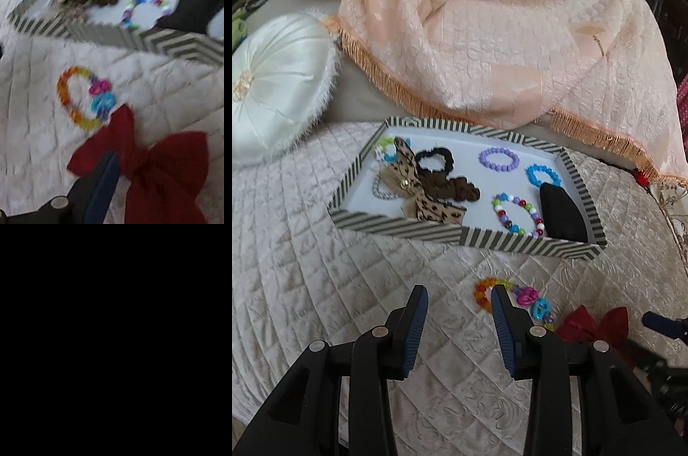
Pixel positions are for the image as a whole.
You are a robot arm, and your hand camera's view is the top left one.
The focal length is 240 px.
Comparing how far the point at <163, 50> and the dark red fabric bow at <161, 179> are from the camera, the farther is the point at <163, 50>.
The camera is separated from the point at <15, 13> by 13 inches.
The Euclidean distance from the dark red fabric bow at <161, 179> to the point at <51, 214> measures 3 inches.
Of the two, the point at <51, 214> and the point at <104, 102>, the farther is the point at <104, 102>.
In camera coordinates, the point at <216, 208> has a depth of 5 inches.
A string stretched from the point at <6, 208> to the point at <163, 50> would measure 8 inches.
